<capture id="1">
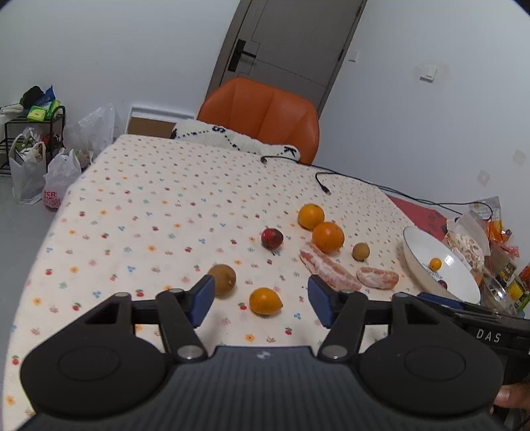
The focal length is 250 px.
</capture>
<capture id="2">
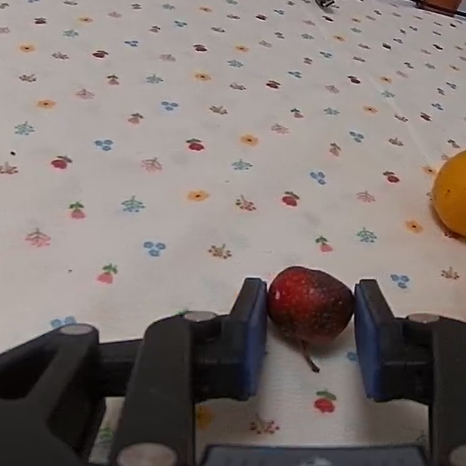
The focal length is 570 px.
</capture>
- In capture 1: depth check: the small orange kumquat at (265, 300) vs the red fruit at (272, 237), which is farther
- the red fruit
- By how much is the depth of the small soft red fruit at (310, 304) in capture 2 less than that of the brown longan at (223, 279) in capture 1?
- 5.3cm
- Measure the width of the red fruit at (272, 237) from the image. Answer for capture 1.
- approximately 2.6cm
